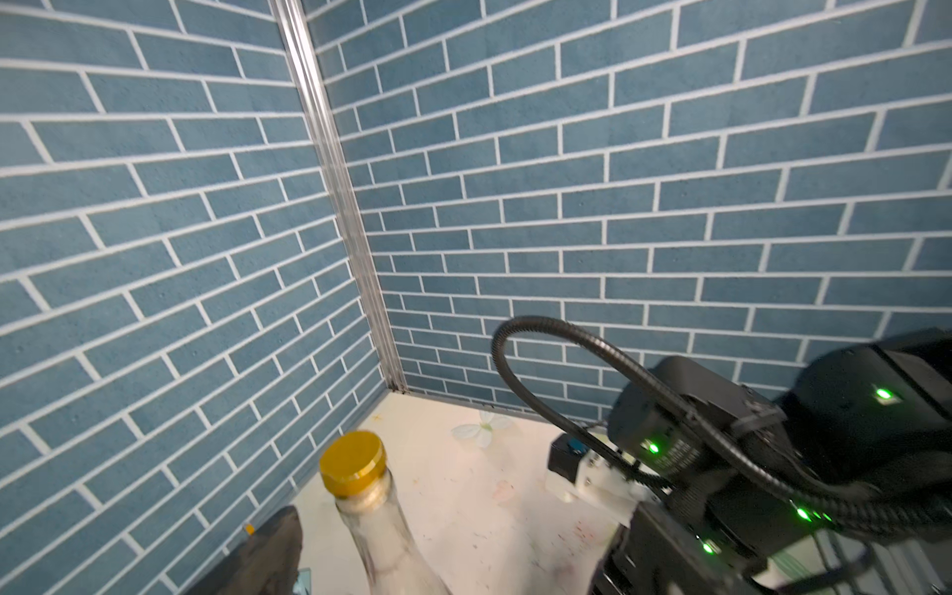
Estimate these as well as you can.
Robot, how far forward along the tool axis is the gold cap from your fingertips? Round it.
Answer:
About 4cm.
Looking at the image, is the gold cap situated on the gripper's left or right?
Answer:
Left.
